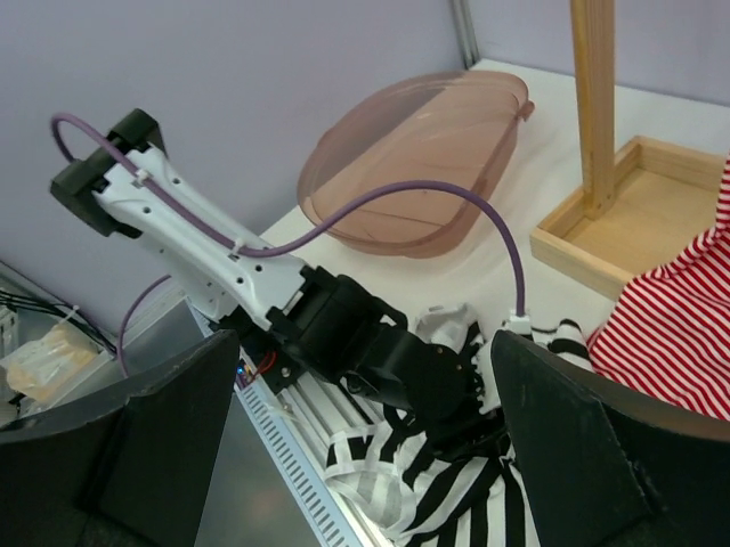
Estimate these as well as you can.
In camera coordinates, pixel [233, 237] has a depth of 38.0 centimetres.
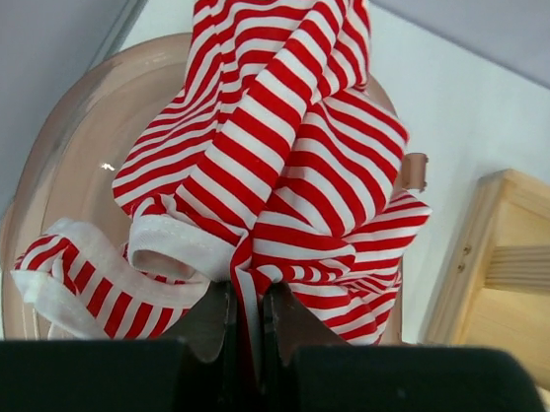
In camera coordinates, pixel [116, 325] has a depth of 13.4 centimetres.
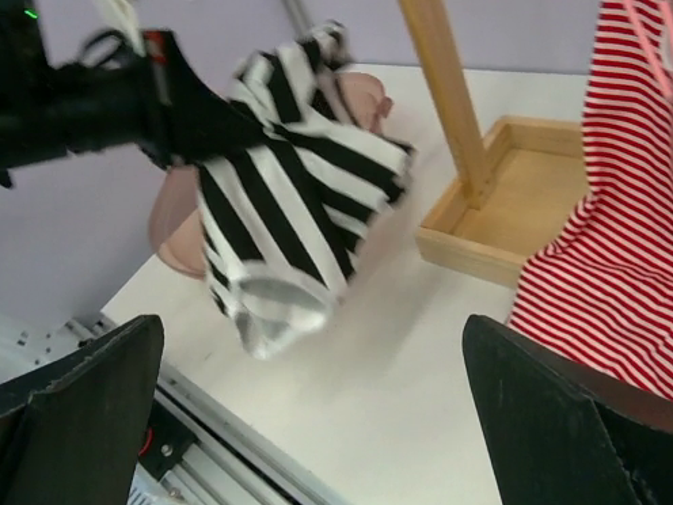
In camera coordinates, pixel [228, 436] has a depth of 64.6 centimetres.
